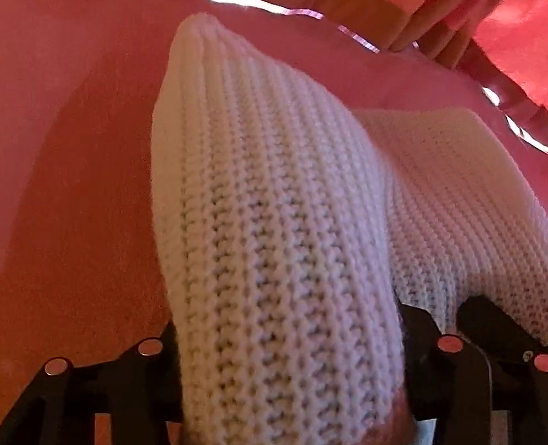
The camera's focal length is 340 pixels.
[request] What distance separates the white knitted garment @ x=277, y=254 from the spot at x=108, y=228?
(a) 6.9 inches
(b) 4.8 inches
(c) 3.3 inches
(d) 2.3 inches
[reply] (b)
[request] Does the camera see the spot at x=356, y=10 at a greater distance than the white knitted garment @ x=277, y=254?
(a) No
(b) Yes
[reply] (b)
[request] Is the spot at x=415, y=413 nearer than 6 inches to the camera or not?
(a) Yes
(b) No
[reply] (a)
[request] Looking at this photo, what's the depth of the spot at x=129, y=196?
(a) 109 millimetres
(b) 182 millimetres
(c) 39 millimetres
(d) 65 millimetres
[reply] (b)
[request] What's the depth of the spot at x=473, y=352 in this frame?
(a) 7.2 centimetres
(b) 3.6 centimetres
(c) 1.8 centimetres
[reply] (a)
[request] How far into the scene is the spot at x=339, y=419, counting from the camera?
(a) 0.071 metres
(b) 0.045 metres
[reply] (a)
